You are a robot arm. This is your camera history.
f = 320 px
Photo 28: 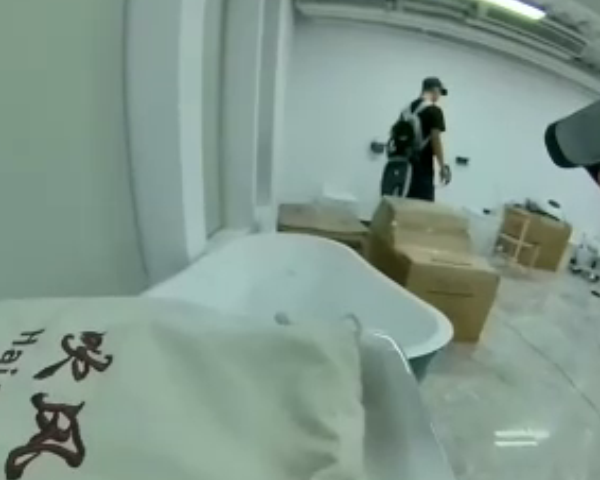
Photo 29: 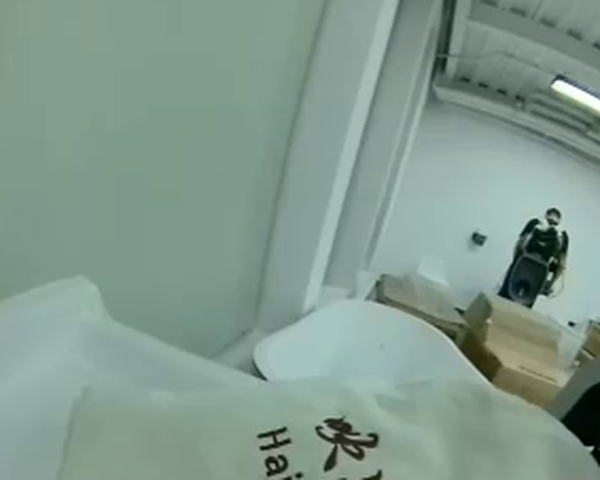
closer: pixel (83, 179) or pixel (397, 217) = pixel (83, 179)
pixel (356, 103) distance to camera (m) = 1.05
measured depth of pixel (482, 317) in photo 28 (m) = 1.70
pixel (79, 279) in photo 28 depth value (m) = 0.74
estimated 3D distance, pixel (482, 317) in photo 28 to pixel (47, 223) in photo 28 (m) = 2.01
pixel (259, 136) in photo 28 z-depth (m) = 2.81
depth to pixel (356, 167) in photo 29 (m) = 2.03
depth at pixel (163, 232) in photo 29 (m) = 0.61
